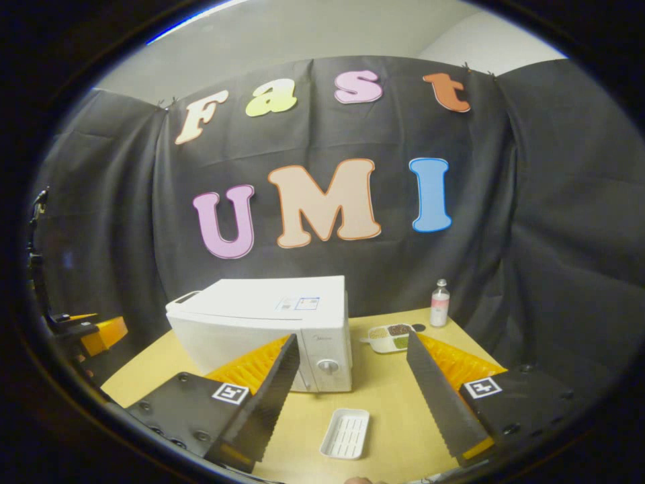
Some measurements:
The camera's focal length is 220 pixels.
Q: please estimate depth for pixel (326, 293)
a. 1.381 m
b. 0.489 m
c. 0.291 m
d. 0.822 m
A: b.
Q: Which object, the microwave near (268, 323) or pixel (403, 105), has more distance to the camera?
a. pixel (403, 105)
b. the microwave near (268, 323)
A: a.
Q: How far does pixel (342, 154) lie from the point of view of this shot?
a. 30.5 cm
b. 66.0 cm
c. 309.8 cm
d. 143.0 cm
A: b.
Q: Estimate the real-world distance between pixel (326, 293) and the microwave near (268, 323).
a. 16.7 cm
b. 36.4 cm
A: a.
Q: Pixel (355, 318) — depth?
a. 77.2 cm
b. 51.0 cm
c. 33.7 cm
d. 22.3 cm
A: a.
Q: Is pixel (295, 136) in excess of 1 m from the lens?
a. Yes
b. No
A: b.
